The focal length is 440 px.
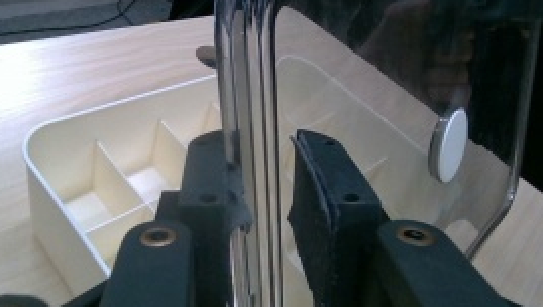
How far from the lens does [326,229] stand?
8.1 cm

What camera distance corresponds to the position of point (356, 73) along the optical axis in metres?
0.20

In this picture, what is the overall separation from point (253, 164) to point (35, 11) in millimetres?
1764

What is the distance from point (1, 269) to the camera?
259 mm

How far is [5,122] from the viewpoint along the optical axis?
33.8 centimetres

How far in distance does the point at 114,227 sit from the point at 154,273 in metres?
0.22

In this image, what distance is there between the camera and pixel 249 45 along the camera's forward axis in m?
0.09

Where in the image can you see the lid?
[400, 19]

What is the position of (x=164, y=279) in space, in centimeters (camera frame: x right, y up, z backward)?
(-1.5, -1.8, -6.1)

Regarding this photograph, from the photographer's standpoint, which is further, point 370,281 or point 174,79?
point 174,79

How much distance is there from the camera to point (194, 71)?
19.46 inches

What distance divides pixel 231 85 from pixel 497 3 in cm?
26.0

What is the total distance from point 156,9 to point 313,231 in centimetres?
197.4

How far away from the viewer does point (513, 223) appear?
52.4 cm

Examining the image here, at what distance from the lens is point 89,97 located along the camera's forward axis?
0.40m

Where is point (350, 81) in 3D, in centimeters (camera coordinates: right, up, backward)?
(3.4, 3.2, -19.6)

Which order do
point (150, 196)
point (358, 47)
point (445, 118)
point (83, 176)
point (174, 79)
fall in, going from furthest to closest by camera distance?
1. point (174, 79)
2. point (150, 196)
3. point (83, 176)
4. point (445, 118)
5. point (358, 47)

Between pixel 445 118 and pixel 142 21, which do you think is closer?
pixel 445 118

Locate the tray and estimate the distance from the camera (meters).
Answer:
(55, 162), 0.279 meters
